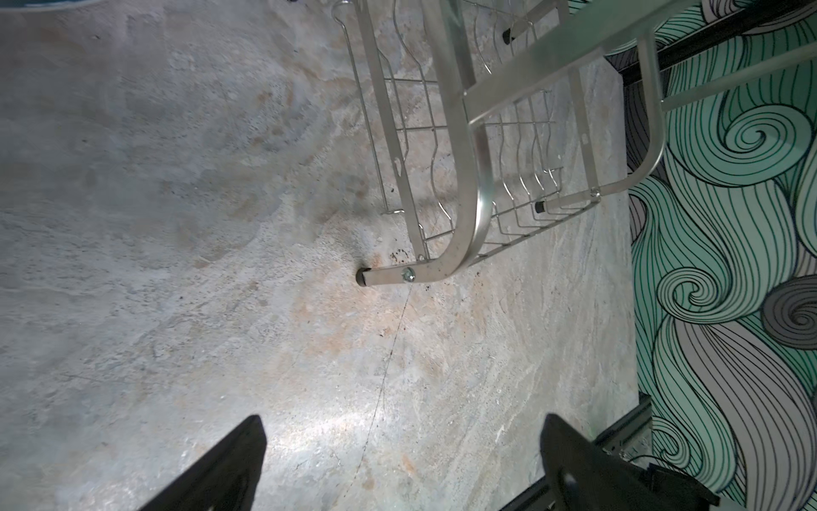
**Question:** Are my fingertips within 2 inches of the dish rack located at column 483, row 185? Reply YES or NO.
**Answer:** NO

